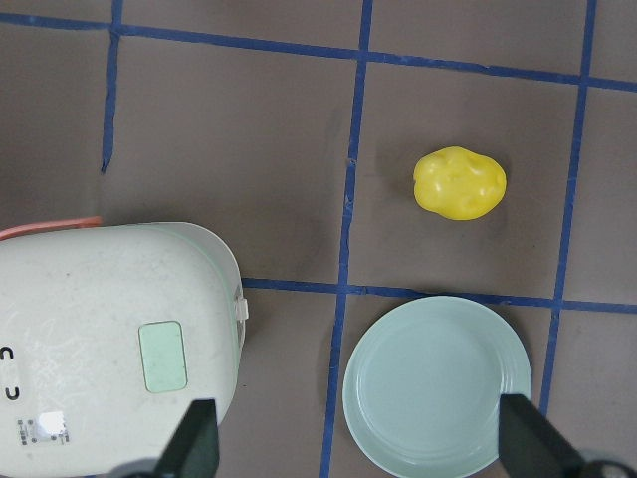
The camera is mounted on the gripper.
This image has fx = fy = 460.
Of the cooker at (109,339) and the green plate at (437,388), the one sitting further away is the green plate.
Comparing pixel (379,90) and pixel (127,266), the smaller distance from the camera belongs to pixel (127,266).
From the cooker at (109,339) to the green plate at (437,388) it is 34.2 centimeters.
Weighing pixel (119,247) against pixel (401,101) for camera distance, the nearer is pixel (119,247).
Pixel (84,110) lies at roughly 45.2 centimeters from the camera.
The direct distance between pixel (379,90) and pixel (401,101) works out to 2.5 centimeters.
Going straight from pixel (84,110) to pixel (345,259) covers 30.0 centimeters.
